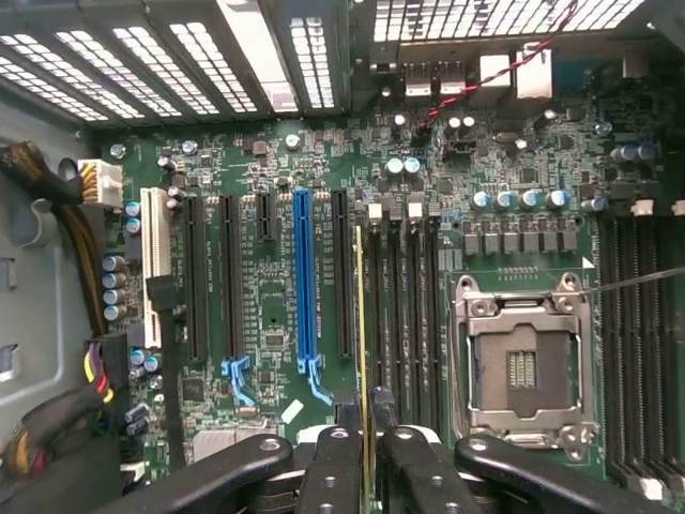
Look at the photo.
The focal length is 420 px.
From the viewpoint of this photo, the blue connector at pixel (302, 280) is 225 mm away.
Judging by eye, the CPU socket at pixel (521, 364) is 227 mm from the camera.
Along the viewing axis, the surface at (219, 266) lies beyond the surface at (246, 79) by 49 mm.
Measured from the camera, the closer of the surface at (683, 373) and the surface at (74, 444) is the surface at (74, 444).
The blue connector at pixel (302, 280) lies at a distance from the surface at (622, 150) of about 183 mm.
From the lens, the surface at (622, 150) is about 221 mm away.
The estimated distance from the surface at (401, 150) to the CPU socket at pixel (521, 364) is 134 mm.
